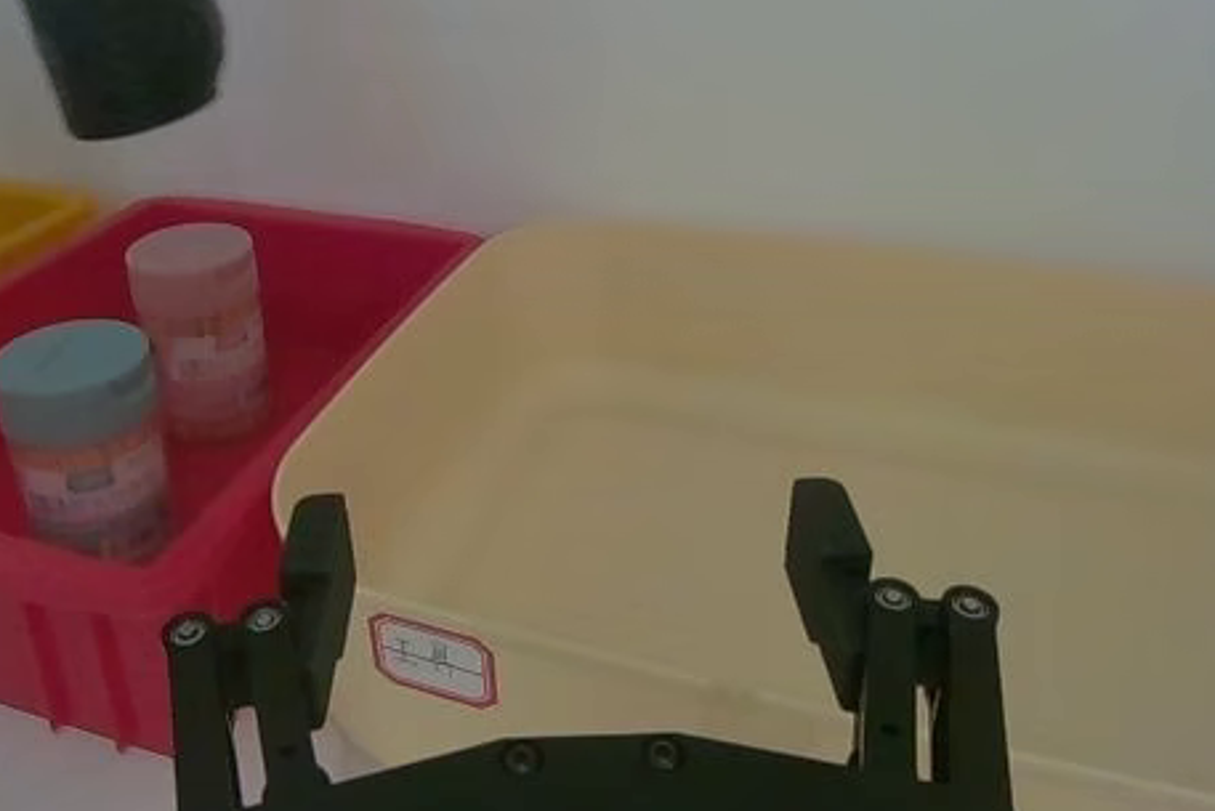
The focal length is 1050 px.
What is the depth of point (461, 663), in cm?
22.5
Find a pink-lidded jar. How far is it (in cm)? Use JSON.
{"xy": [190, 269], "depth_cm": 39.8}
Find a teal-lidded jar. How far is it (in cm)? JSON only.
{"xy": [78, 381], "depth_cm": 32.0}
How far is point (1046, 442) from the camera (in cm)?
42.5
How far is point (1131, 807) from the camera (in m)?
0.180
